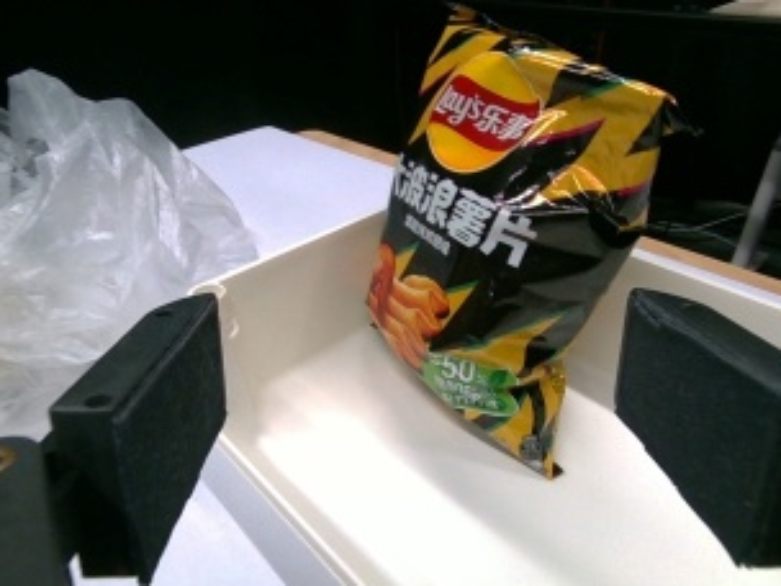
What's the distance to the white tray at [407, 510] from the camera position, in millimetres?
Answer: 265 mm
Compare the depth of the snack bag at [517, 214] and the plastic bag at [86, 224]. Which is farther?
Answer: the plastic bag
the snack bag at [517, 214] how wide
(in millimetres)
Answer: 118 mm
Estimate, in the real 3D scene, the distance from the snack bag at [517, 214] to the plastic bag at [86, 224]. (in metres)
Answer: 0.240 m
